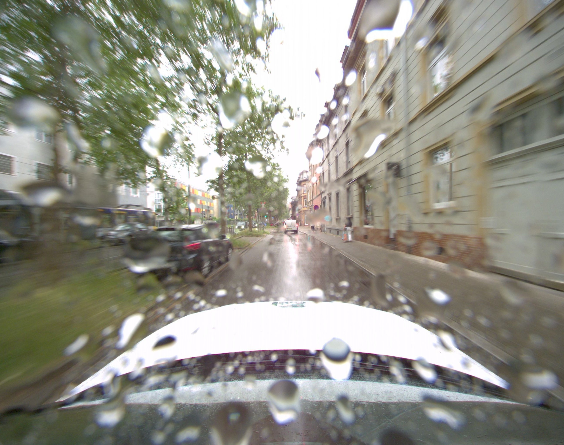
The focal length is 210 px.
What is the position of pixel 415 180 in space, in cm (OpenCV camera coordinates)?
(458, -141, 743)

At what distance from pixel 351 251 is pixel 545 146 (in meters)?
6.98

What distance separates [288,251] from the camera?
426 inches

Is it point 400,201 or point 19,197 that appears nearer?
point 400,201

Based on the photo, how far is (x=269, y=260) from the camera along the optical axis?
27.4ft

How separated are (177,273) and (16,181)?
2431 centimetres

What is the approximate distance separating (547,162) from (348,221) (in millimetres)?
9785

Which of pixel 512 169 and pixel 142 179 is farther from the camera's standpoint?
pixel 142 179

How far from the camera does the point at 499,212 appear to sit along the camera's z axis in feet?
15.7

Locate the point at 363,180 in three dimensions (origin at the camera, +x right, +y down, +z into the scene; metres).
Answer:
(4.48, -2.34, 12.16)

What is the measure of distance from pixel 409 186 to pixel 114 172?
2297 cm

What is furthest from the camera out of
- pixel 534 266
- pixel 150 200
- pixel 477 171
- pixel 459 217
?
pixel 150 200

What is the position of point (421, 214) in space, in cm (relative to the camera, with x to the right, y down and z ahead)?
(460, -24, 714)

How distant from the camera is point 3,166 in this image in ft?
56.4

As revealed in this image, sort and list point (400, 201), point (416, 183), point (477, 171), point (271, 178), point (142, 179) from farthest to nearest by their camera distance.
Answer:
1. point (271, 178)
2. point (142, 179)
3. point (400, 201)
4. point (416, 183)
5. point (477, 171)

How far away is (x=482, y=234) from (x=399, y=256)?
2.74 meters

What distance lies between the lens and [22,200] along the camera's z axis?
1027cm

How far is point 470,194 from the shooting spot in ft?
17.2

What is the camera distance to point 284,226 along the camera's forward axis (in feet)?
95.3

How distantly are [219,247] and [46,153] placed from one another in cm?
341

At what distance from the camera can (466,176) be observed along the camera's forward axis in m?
5.36

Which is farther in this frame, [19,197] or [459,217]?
[19,197]

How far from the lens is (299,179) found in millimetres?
60178
